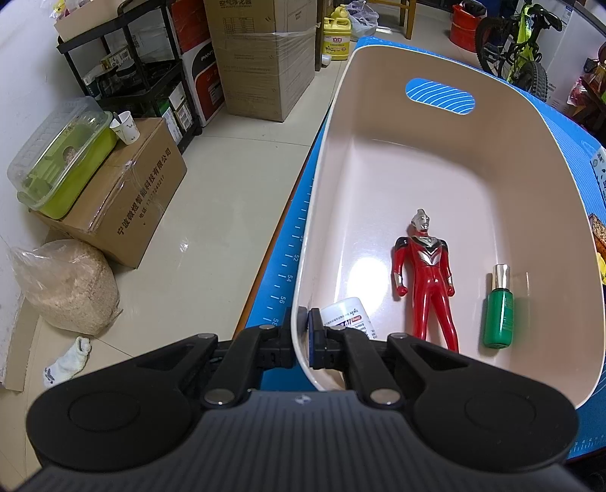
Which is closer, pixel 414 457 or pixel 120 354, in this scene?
pixel 414 457

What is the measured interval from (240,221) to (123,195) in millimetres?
345

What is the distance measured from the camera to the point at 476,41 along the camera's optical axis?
111.1 cm

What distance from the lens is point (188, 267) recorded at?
744 mm

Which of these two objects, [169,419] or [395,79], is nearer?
[169,419]

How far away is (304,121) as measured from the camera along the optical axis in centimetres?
100.2

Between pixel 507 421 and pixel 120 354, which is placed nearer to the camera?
pixel 507 421

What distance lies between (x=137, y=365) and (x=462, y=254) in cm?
27.3

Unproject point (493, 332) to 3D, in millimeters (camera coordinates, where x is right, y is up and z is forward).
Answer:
(164, -71, 197)

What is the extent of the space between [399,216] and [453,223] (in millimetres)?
62

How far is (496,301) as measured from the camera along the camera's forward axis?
207 mm

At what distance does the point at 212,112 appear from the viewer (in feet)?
3.227

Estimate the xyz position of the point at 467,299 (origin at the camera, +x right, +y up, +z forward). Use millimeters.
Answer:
(150, -46, 226)

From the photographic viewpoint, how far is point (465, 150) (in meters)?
0.286

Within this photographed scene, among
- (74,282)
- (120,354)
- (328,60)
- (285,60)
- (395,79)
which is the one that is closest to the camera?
(395,79)

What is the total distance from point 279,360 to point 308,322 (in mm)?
28

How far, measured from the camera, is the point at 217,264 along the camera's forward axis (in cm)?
75.0

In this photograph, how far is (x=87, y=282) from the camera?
0.571 metres

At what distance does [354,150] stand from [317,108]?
2.861 feet

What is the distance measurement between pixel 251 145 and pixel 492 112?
84.0 cm

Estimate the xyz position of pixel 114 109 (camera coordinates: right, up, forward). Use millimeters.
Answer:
(-581, 432, 650)

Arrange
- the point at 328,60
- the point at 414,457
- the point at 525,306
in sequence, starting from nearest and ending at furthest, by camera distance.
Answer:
the point at 414,457 < the point at 525,306 < the point at 328,60

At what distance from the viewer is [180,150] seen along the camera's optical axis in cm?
89.5
